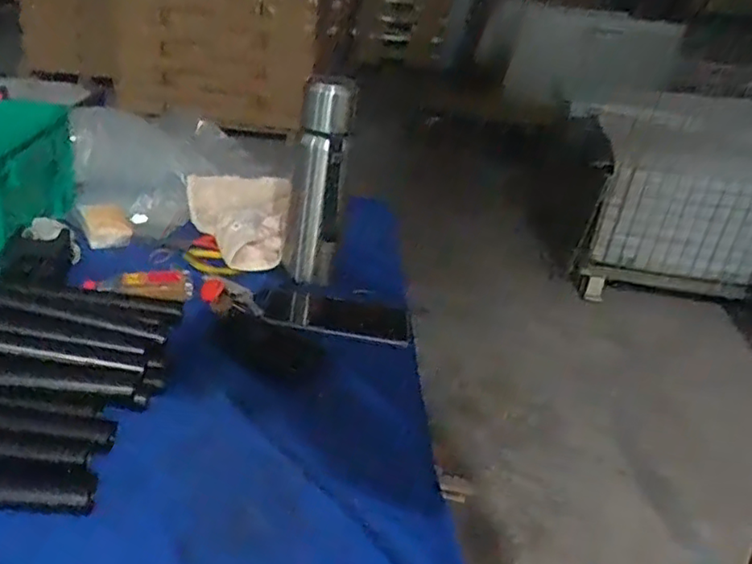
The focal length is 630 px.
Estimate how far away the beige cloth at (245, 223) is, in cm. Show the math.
Edge pixels: (186, 196), (291, 196)
Real span ≈ 14.5 cm
Apparent span = 291 − 186 = 105 px
Distance from the camera = focal length × real span ÷ apparent span = 630 × 14.5 ÷ 105 = 87.0 cm
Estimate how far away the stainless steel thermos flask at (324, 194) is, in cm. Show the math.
Edge pixels: (332, 76), (305, 285)
Real span ≈ 25.0 cm
Apparent span = √((332 − 305)² + (285 − 76)²) = 211 px
Distance from the camera = focal length × real span ÷ apparent span = 630 × 25.0 ÷ 211 = 74.6 cm
